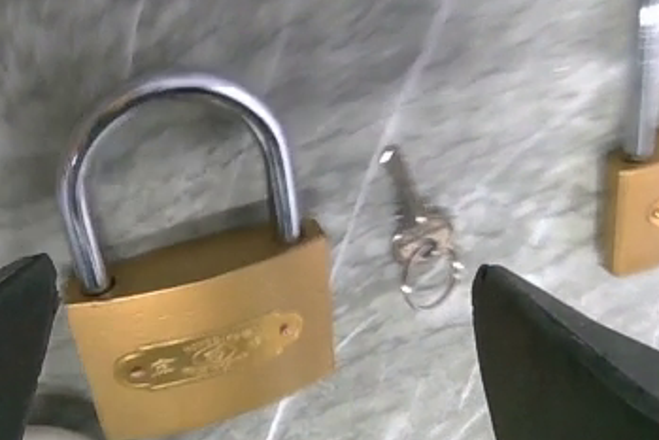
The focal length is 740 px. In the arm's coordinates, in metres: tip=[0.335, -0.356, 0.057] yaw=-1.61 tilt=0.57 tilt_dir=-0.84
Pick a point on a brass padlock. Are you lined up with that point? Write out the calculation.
Brass padlock: pixel (208, 327)
Spot straight below the gripper: (195, 182)
Offset right in the picture ≈ -0.004 m
Offset up in the picture ≈ -0.032 m
Picture right, in the arm's axes = (cos(yaw), sin(yaw)) = (cos(-1.61), sin(-1.61)) = (-0.039, -0.999)
Picture up, in the arm's axes = (-sin(yaw), cos(yaw)) = (0.999, -0.039)
Move = offset right · picture right + offset up · picture up = -0.004 · (-0.039, -0.999) + (-0.032) · (0.999, -0.039) = (-0.032, 0.005) m
Goal = tip + move = (0.335, -0.356) + (-0.032, 0.005) = (0.303, -0.351) m
Distance to move = √((-0.032)² + 0.005²) = 0.032 m
Lined up (within 0.02 m)? 0.032 ≥ 0.02, so no
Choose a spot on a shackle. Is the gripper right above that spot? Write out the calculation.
Shackle: pixel (212, 89)
Spot straight below the gripper: (195, 182)
Offset right in the picture ≈ 0.005 m
Offset up in the picture ≈ 0.024 m
Picture right, in the arm's axes = (cos(yaw), sin(yaw)) = (cos(-1.61), sin(-1.61)) = (-0.039, -0.999)
Picture up, in the arm's axes = (-sin(yaw), cos(yaw)) = (0.999, -0.039)
Move = offset right · picture right + offset up · picture up = 0.005 · (-0.039, -0.999) + 0.024 · (0.999, -0.039) = (0.024, -0.006) m
Goal = tip + move = (0.335, -0.356) + (0.024, -0.006) = (0.359, -0.362) m
Distance to move = √(0.024² + (-0.006)²) = 0.025 m
Lined up (within 0.02 m)? 0.025 ≥ 0.02, so no
